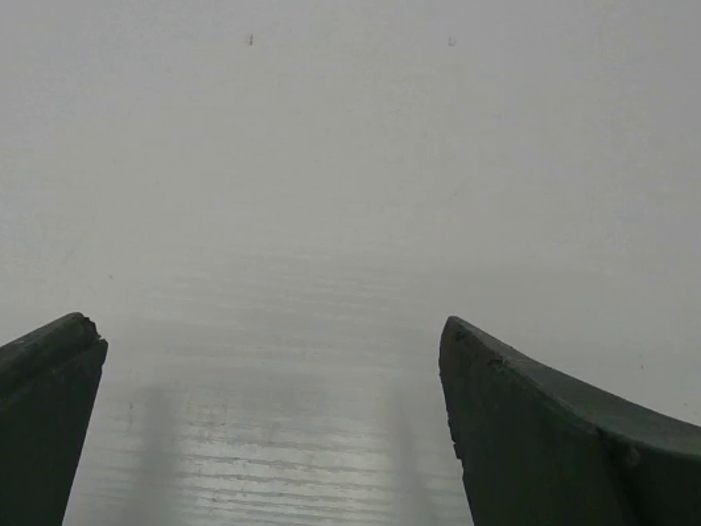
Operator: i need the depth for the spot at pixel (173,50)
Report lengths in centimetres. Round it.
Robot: 26 centimetres.
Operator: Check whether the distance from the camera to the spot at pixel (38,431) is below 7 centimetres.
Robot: No.
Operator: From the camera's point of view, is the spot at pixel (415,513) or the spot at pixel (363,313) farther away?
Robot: The spot at pixel (363,313).
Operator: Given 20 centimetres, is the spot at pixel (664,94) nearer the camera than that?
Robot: No.
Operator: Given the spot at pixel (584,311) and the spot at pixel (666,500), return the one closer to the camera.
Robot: The spot at pixel (666,500).
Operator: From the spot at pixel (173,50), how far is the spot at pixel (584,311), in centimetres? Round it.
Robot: 20 centimetres.
